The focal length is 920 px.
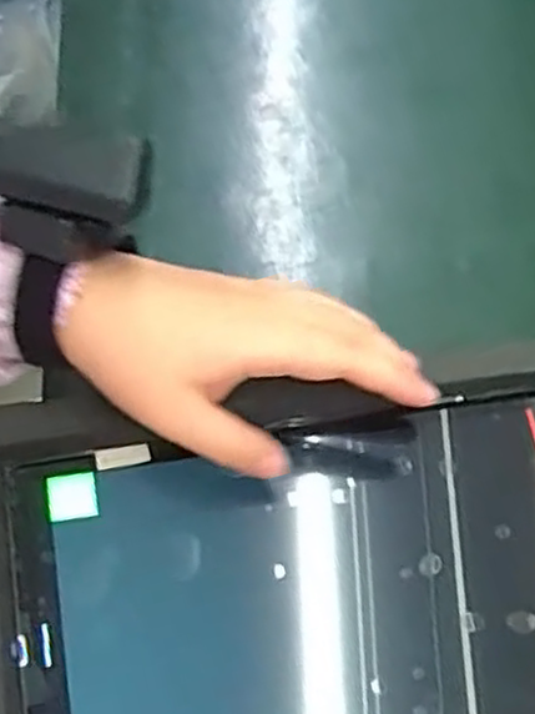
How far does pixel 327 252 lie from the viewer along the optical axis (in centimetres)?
52.7

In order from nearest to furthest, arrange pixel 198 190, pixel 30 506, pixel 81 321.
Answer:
1. pixel 81 321
2. pixel 30 506
3. pixel 198 190

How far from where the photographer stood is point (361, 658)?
0.380m

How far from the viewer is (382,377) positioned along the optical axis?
1.213ft

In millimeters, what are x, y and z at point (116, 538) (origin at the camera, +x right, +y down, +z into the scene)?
(-66, 79, 394)

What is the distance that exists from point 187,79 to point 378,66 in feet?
0.380

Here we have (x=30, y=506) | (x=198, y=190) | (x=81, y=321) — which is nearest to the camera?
(x=81, y=321)

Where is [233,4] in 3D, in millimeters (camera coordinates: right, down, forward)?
(-20, -213, 598)

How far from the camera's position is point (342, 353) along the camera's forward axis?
36.3cm

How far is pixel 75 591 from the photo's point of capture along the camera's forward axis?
1.262 feet

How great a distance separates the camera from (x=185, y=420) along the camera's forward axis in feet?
1.225

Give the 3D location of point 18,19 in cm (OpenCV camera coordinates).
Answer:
(-19.6, -26.2, 77.0)

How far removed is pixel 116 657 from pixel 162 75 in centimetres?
36.9

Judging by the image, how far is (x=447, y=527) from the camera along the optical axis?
0.402m

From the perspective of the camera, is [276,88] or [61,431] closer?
[61,431]

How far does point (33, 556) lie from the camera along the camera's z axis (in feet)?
1.301

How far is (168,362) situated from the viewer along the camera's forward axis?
36.7 centimetres

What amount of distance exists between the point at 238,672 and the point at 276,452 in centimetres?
9.4

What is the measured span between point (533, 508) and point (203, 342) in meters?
0.169

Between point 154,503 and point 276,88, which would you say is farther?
point 276,88

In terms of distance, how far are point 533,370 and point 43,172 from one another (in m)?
0.229

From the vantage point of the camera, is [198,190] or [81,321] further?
[198,190]

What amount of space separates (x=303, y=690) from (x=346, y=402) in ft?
0.421
